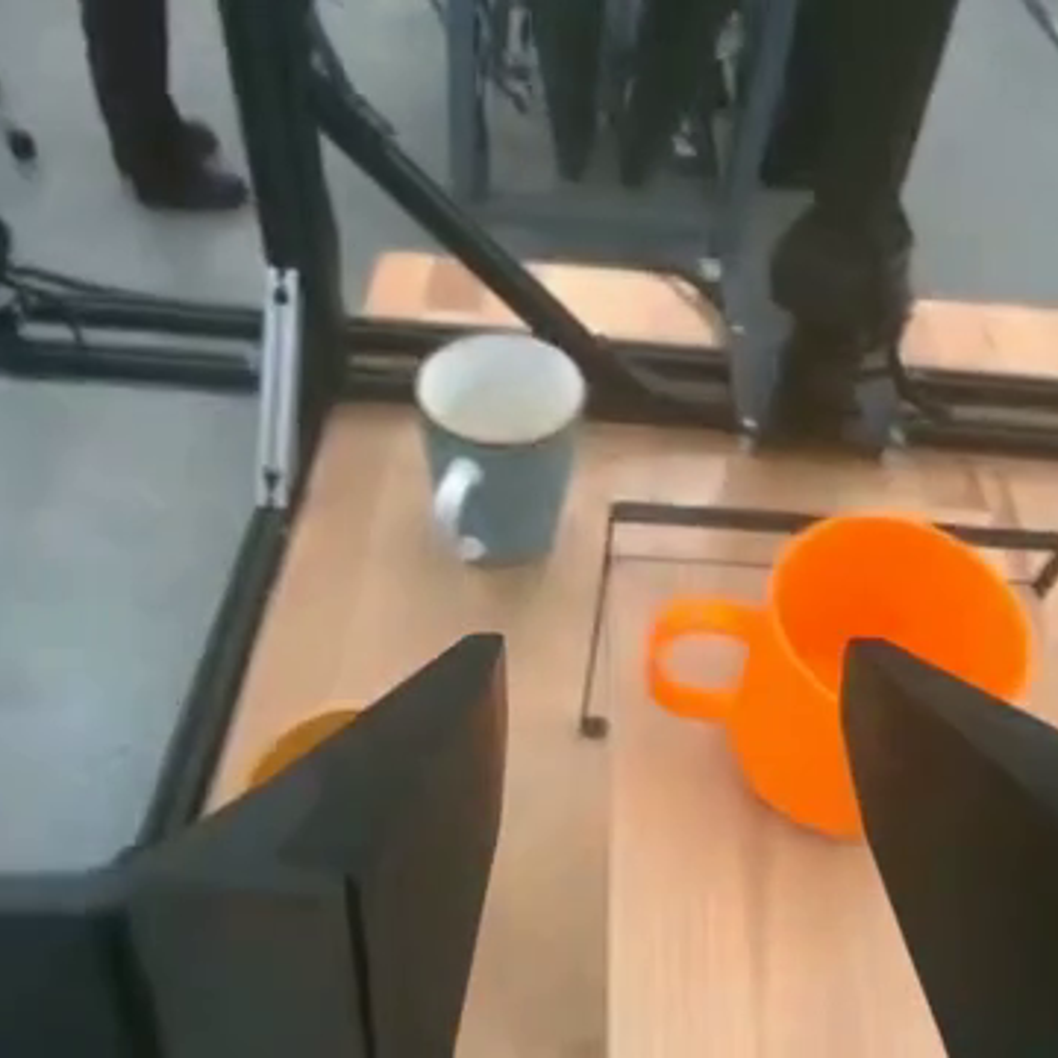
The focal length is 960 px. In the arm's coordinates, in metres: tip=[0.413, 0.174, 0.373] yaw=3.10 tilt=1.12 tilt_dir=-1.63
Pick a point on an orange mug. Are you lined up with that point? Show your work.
Orange mug: at (880, 577)
Where the gripper would land if lowered vertically: below the image
Offset right in the image ≈ 0.095 m
Offset up in the image ≈ 0.163 m
Image right, in the arm's axes = (cos(yaw), sin(yaw)) = (cos(3.10), sin(3.10)) = (-0.999, 0.042)
Image up, in the arm's axes = (-sin(yaw), cos(yaw)) = (-0.042, -0.999)
Move = offset right · image right + offset up · image up = 0.095 · (-0.999, 0.042) + 0.163 · (-0.042, -0.999) = (-0.102, -0.159) m
New position = tip + move = (0.413, 0.174) + (-0.102, -0.159) = (0.311, 0.015) m
Length of the move = √((-0.102)² + (-0.159)²) = 0.189 m
Lined up (within 0.02 m)? 0.189 ≥ 0.02, so no
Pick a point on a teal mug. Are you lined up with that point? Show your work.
Teal mug: at (501, 386)
Where the gripper would land if lowered vertically: below the image
Offset right in the image ≈ -0.058 m
Offset up in the image ≈ 0.367 m
Image right, in the arm's axes = (cos(yaw), sin(yaw)) = (cos(3.10), sin(3.10)) = (-0.999, 0.042)
Image up, in the arm's axes = (-sin(yaw), cos(yaw)) = (-0.042, -0.999)
Move = offset right · image right + offset up · image up = -0.058 · (-0.999, 0.042) + 0.367 · (-0.042, -0.999) = (0.043, -0.369) m
New position = tip + move = (0.413, 0.174) + (0.043, -0.369) = (0.456, -0.195) m
Length of the move = √(0.043² + (-0.369)²) = 0.371 m
Lined up (within 0.02 m)? 0.371 ≥ 0.02, so no
